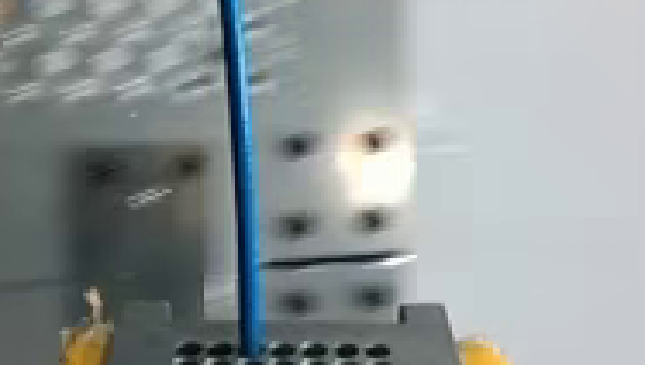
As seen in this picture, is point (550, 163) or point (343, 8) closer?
point (343, 8)

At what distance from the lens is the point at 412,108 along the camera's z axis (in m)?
0.43

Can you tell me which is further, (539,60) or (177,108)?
(539,60)

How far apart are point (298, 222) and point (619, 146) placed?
0.16m

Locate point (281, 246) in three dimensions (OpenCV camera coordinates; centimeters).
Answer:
(-1.6, 2.4, 39.5)

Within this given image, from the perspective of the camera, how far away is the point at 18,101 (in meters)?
0.37

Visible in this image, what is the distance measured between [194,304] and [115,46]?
3.91 inches

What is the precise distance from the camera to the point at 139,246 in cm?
37.8

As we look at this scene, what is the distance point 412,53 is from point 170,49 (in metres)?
0.11

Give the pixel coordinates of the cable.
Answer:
[236, 70]

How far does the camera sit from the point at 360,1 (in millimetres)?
395

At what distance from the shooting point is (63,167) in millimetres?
374

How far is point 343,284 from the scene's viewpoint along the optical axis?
0.40m

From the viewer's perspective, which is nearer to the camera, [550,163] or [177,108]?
[177,108]

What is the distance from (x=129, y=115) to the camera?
37.8 centimetres

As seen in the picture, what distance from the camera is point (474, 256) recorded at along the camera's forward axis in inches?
17.80

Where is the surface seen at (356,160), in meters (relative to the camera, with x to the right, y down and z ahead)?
(0.013, -0.009, 0.399)

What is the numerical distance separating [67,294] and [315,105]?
0.12m
